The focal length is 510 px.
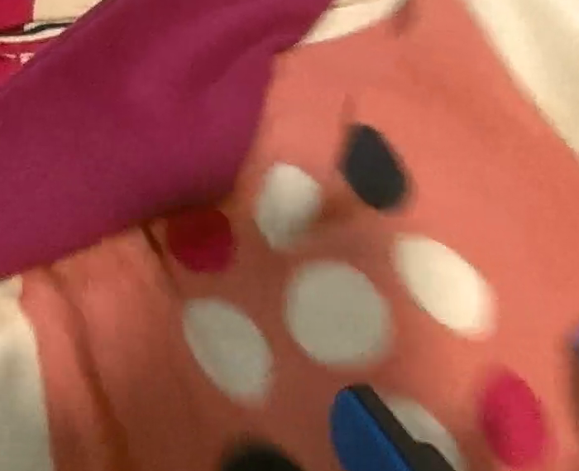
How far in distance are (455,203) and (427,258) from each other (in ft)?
0.08

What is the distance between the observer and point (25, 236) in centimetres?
16.0

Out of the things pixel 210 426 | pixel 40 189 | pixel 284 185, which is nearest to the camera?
pixel 210 426

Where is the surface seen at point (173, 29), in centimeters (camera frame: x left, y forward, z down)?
(5.2, 23.1, -10.2)

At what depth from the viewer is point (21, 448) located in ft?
0.41

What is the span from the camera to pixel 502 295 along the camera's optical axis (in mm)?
162

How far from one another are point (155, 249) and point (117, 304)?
0.084 feet

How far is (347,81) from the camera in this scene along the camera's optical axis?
0.23m

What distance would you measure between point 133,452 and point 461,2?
0.698 ft

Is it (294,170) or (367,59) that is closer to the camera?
(294,170)

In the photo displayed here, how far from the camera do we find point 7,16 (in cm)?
27.1

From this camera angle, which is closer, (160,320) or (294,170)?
(160,320)

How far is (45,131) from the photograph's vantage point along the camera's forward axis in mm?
183

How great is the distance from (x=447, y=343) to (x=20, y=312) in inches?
5.55

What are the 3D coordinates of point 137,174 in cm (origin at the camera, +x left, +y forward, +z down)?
(5.8, 18.8, -2.4)

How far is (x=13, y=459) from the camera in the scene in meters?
0.12

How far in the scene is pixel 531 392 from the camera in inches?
5.65

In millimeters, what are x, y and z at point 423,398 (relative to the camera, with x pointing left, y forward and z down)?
(-42, 141, 46)

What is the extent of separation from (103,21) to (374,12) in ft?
0.46

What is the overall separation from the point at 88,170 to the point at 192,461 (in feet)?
0.38

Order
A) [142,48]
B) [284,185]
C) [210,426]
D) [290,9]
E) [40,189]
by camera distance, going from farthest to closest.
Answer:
[290,9]
[142,48]
[284,185]
[40,189]
[210,426]

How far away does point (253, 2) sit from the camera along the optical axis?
0.25 meters

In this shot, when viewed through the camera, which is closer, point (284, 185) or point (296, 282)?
point (296, 282)
